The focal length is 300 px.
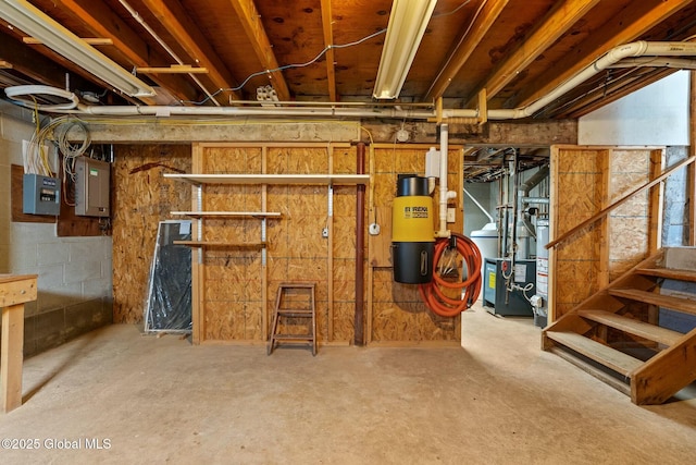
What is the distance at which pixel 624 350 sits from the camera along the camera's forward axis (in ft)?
10.3

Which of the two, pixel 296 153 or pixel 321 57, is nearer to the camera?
pixel 321 57

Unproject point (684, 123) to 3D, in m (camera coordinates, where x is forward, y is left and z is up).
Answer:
(3.18, -3.59, 1.16)

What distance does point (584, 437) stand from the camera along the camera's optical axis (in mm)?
1820

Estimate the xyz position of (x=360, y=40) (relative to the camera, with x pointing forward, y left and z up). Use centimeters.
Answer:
(226, -9, 145)

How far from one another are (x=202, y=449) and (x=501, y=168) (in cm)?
597

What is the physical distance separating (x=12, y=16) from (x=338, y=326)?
326cm

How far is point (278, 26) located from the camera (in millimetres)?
2164

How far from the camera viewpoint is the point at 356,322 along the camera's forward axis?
3209 mm

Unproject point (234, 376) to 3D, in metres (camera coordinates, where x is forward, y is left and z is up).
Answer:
(2.51, 0.96, -1.21)

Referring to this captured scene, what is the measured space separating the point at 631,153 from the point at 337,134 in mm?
3192

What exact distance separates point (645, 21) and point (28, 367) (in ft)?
17.6

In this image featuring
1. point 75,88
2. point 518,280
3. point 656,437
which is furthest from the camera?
point 518,280

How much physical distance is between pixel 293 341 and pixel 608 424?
2644 mm

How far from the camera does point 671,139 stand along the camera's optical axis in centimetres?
320

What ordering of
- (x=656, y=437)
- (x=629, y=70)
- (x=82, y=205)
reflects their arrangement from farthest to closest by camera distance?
1. (x=82, y=205)
2. (x=629, y=70)
3. (x=656, y=437)

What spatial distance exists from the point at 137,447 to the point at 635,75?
4368 mm

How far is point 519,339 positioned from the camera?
353 centimetres

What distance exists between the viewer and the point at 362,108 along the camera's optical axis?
3088mm

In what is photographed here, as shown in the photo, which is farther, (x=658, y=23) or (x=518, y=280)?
(x=518, y=280)

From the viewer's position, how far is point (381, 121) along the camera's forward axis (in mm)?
3178

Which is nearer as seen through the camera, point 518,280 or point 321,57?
point 321,57

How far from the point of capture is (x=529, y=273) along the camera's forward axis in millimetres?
4418
